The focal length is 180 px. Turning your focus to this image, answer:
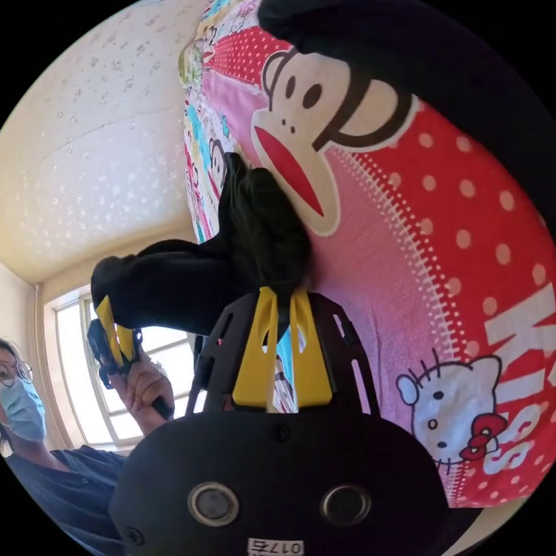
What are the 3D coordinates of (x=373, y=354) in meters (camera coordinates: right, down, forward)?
(0.061, 0.047, 0.098)

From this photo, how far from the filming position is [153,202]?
1358 mm

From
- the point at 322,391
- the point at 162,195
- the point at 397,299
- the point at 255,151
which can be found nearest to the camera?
the point at 322,391

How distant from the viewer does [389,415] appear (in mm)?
84

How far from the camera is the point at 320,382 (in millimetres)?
61

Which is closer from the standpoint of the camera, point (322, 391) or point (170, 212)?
point (322, 391)

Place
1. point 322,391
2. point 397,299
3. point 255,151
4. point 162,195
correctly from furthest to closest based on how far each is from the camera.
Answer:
1. point 162,195
2. point 255,151
3. point 397,299
4. point 322,391

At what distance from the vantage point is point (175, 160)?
43.40 inches

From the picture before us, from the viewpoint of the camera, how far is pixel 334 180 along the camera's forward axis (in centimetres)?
10.4

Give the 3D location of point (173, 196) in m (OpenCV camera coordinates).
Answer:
(-0.949, -0.758, 1.412)

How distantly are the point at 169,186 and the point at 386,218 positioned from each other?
68.42 inches

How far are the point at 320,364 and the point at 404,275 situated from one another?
0.194ft

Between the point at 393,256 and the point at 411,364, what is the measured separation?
0.058 meters

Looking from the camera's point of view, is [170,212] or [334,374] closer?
[334,374]

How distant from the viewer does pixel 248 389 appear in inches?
2.32

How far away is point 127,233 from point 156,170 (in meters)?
0.832

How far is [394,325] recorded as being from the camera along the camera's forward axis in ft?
0.276

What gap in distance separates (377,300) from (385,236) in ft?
0.117

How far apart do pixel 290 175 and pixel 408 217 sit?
0.104 m

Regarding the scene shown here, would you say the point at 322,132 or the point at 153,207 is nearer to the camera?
the point at 322,132

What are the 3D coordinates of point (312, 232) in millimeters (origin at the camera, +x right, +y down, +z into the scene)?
(26, -35, 137)

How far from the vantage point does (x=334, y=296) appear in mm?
127

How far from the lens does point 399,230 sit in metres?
0.076
